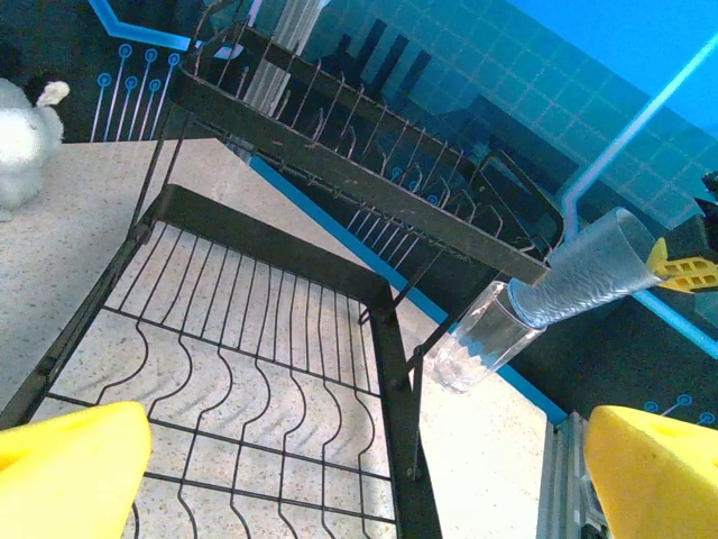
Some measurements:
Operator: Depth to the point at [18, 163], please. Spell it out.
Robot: thirty-eight centimetres
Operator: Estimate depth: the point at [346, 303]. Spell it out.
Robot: fifty-nine centimetres
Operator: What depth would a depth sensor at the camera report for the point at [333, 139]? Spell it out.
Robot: seventy-four centimetres
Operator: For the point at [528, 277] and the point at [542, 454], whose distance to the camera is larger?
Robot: the point at [542, 454]
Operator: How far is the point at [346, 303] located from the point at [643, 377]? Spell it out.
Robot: forty-five centimetres
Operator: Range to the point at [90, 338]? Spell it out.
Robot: thirty-six centimetres
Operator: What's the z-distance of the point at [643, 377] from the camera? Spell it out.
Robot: sixty-three centimetres
